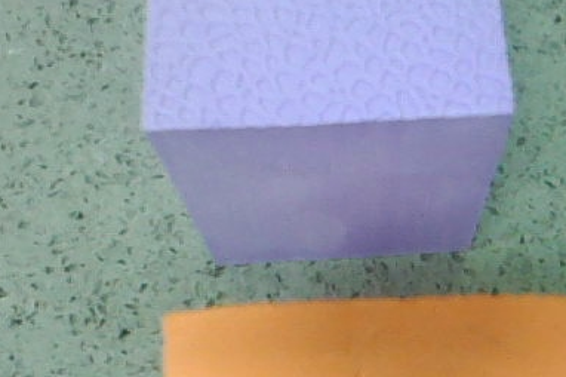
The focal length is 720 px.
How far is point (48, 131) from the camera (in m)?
0.183
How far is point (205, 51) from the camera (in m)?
0.120
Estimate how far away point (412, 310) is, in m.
0.100
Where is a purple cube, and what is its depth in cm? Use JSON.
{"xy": [328, 106], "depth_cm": 11.6}
